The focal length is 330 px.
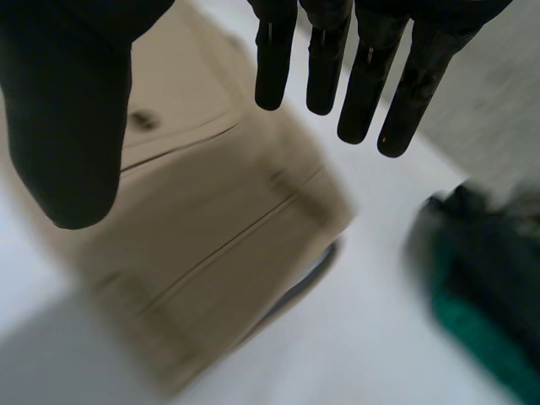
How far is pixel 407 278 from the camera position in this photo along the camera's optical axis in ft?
1.134

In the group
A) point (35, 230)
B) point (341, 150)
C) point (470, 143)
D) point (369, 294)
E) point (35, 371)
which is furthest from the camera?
point (470, 143)

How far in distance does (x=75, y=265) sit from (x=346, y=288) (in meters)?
0.207

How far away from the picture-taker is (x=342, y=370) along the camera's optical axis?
0.231 meters

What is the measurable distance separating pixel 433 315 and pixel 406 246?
0.088 meters

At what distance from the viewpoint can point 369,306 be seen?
0.942 feet

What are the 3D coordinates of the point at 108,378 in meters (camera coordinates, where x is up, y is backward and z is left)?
(-0.087, -0.159, 0.077)

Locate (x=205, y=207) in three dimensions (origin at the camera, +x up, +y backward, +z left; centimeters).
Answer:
(-0.6, -25.4, 4.7)

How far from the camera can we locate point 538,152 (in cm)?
56.3

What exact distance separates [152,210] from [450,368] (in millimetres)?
288

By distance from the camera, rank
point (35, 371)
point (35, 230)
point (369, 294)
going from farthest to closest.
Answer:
point (369, 294)
point (35, 230)
point (35, 371)

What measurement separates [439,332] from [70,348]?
1.006ft

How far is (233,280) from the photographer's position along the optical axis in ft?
0.752

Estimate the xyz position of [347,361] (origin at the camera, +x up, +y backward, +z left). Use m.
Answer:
(-0.117, -0.238, -0.058)

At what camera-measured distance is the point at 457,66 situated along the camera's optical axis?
0.568 metres

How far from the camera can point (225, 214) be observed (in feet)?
0.858

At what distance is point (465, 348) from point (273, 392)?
204mm

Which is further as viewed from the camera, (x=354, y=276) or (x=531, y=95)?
(x=531, y=95)

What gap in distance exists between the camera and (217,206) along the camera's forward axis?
0.262m

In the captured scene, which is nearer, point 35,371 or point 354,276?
point 35,371

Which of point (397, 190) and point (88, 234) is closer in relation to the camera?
point (88, 234)

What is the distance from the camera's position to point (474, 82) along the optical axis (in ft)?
1.857

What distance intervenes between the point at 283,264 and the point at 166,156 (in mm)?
126
